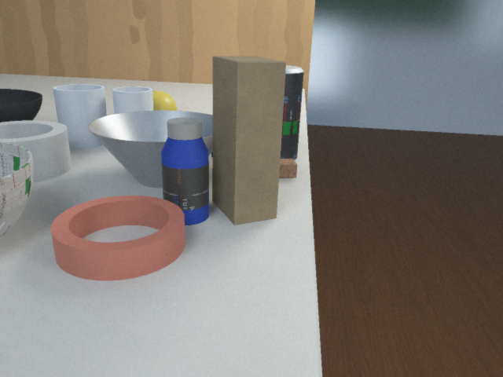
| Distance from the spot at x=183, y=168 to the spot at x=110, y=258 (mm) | 104 |
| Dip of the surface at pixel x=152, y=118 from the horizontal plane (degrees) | 55 |
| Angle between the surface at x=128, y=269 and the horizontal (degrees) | 90 |
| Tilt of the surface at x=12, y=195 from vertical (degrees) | 9 |
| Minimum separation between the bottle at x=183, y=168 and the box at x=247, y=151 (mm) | 13 |
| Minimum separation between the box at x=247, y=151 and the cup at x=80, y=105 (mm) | 257 |
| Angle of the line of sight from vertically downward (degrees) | 69 |
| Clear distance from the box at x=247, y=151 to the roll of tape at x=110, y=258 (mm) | 49 |
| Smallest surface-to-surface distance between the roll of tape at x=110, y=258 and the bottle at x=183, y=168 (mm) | 4 |
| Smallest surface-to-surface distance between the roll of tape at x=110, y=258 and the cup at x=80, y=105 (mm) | 252 |
